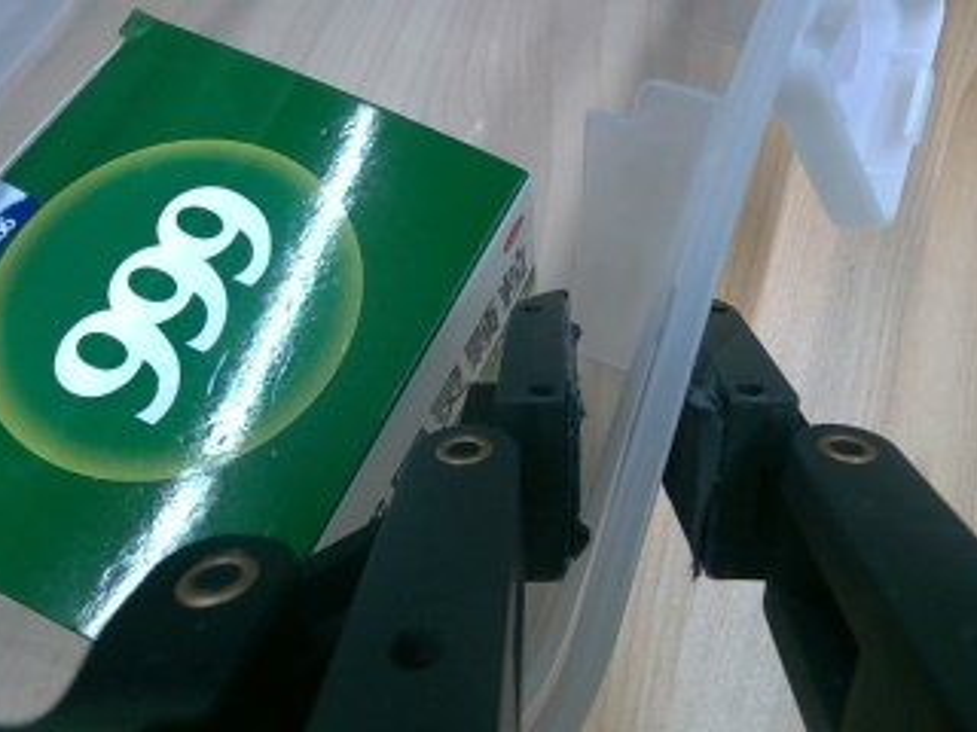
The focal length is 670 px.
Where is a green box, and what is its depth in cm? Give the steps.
Pixel: (224, 285)
Opposite edges: (52, 613), (317, 84)
Apparent size = √((317 - 52)² + (613 - 84)²) = 592 px
Physical size ≈ 8.5 cm
Distance from the camera = focal length × physical size / apparent size = 670 × 8.5 / 592 = 9.6 cm
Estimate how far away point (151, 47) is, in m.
0.111
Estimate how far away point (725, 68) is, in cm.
21.5
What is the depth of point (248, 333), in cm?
9.5
